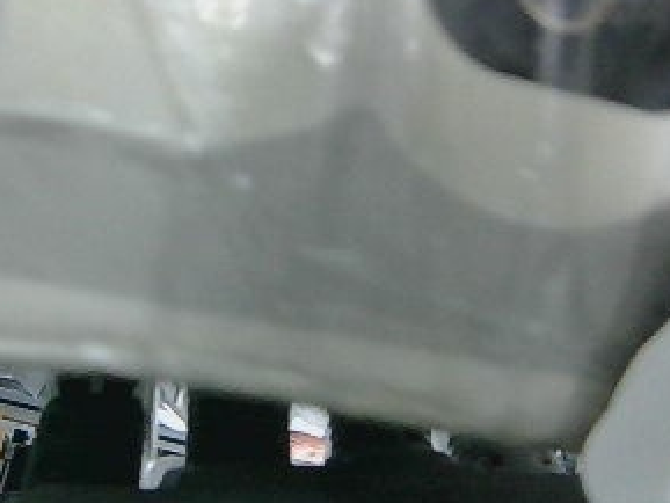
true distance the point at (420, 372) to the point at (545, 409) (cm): 2
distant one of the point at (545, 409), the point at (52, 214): point at (545, 409)
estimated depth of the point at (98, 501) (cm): 14
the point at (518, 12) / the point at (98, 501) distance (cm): 9
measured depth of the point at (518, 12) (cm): 16
